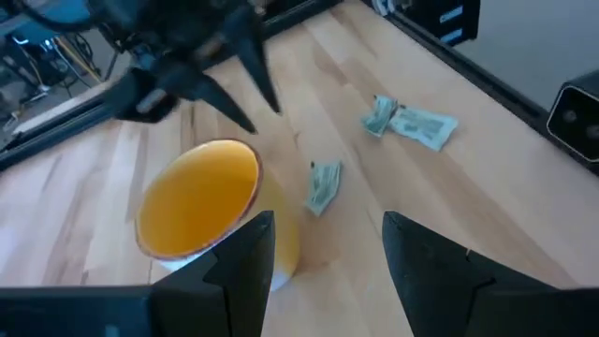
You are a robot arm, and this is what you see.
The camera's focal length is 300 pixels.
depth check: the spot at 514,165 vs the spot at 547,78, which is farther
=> spot at 547,78
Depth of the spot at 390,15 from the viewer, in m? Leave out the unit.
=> 0.432
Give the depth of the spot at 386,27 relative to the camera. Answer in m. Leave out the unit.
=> 0.415
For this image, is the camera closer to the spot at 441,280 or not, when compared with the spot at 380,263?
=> yes
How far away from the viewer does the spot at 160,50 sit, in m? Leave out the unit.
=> 0.231
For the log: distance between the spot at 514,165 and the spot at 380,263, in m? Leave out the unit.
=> 0.129
